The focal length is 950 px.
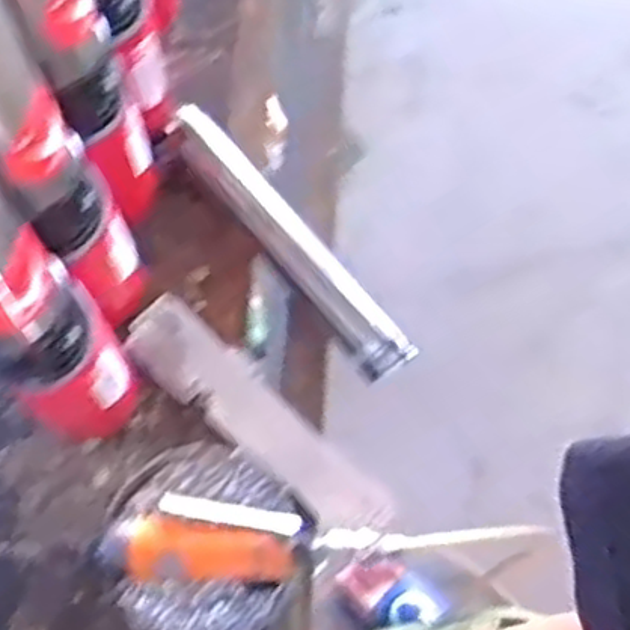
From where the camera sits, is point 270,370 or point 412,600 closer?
point 270,370

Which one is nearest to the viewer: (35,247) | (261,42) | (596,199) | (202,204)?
(35,247)

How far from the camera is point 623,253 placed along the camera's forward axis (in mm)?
1921

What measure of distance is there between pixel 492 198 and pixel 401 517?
692mm

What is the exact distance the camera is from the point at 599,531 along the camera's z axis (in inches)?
13.90

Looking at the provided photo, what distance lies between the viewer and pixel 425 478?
1711 mm

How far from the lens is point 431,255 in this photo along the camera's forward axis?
2.025m

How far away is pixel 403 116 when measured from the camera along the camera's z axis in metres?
1.960

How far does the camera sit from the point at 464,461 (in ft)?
5.452

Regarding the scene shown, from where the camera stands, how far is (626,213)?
1891mm

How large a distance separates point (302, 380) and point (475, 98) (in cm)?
128.3

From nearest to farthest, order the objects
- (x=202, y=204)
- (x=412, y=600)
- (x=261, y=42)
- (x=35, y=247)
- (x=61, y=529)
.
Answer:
(x=35, y=247), (x=61, y=529), (x=202, y=204), (x=261, y=42), (x=412, y=600)

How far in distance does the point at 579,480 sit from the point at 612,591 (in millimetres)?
40

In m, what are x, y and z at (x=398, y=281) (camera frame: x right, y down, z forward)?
(0.177, -0.073, 2.046)

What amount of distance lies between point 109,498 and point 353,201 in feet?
4.506

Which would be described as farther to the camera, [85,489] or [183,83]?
[183,83]

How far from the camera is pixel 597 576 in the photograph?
35.3 centimetres

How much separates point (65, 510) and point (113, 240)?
21.6 cm

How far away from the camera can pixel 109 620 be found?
27.79 inches

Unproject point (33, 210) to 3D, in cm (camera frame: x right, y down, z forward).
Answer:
(-16.2, -6.0, 53.8)

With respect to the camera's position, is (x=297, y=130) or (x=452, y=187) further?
(x=452, y=187)

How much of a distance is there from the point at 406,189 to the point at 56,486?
4.517 ft

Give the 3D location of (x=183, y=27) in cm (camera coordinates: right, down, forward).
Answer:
(-12.2, -26.6, 86.9)
